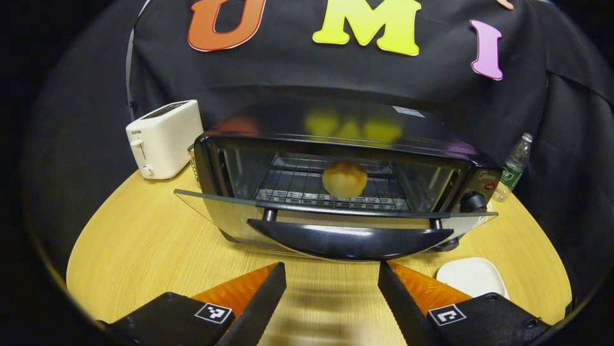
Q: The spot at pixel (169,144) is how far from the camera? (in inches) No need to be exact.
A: About 15 in from the camera.
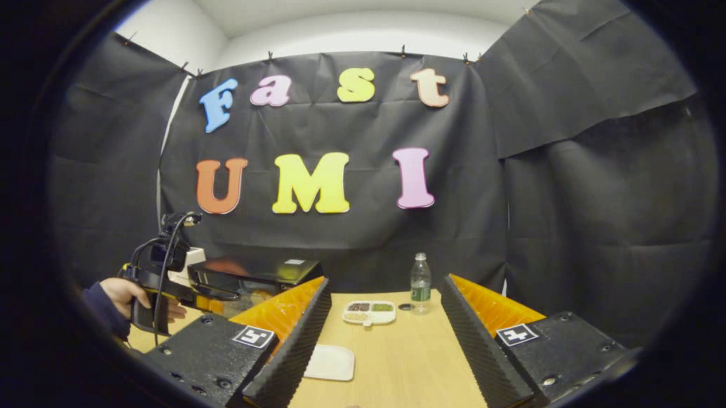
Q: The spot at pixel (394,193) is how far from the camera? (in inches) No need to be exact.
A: About 39 in from the camera.
